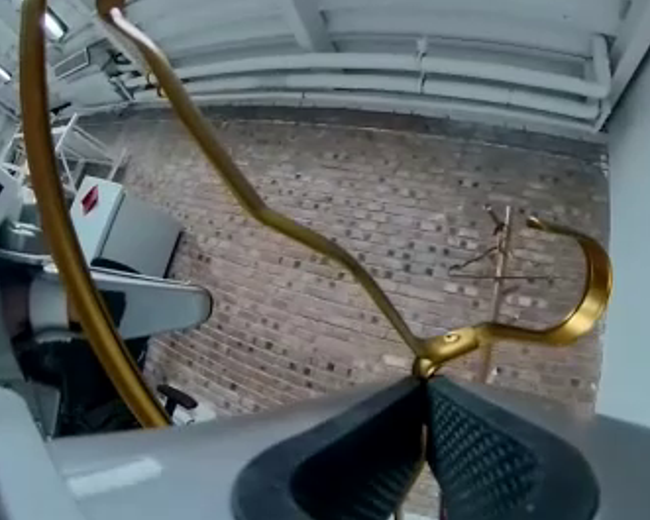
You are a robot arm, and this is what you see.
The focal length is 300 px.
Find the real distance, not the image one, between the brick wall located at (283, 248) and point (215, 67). 4.4 feet
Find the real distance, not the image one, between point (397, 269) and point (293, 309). 1.9 feet
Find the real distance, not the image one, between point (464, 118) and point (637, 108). 3.3 feet
